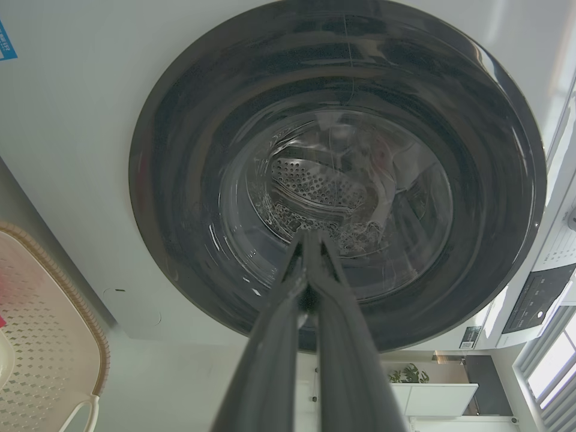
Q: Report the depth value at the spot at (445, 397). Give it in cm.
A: Around 224.1 centimeters
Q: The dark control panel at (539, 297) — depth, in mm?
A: Around 402 millimeters
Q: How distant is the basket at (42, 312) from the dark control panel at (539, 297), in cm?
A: Around 69.5 centimeters
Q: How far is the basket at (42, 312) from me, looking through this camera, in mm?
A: Around 377 millimeters
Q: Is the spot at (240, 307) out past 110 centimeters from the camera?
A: No
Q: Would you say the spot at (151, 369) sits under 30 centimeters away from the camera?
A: No
